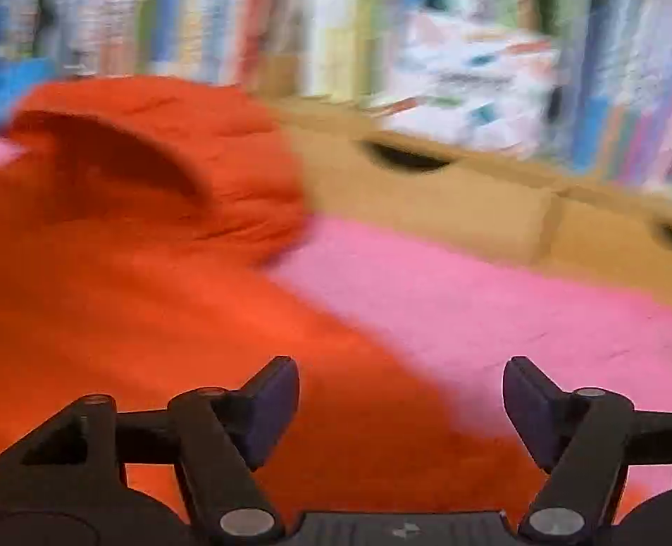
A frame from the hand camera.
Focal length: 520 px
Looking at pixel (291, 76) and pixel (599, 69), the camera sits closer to pixel (599, 69).
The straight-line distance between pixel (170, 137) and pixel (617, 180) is 32.6 cm.
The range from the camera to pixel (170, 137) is 28.1 cm.
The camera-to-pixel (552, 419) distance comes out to 9.4 cm.
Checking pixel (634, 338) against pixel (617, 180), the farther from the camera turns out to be pixel (617, 180).
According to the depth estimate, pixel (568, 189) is 37.2 cm from the camera.
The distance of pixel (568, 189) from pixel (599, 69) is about 10.2 cm.
